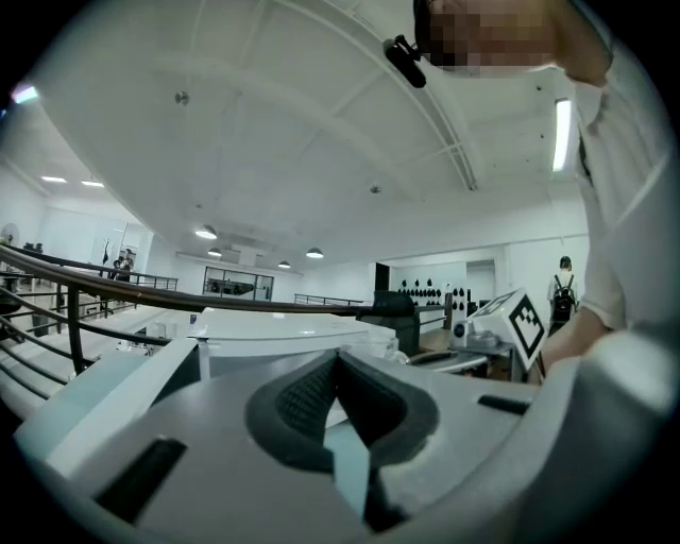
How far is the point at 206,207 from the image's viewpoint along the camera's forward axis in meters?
3.739

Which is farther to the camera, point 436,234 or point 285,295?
point 285,295

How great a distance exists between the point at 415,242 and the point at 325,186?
99.53 inches

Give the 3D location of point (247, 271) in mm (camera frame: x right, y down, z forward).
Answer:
(-3875, -1, 6137)

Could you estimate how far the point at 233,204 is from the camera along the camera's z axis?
3.922 metres

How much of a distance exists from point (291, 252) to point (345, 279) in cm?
278.5

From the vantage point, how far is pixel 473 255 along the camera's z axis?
4.024m

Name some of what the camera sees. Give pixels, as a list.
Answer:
- microwave (276, 329)

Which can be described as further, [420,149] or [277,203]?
[277,203]

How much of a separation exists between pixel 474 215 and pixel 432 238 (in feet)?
3.403

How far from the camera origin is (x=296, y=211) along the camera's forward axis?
4.518 m

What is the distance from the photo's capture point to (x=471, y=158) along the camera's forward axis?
6.220 feet

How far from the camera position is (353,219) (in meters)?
4.884

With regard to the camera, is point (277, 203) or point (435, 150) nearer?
point (435, 150)

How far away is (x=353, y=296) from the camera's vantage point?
17.791 ft

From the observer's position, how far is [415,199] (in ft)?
11.006

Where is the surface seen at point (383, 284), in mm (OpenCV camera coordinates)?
(1489, 442, 5426)

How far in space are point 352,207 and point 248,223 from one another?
3.571 metres
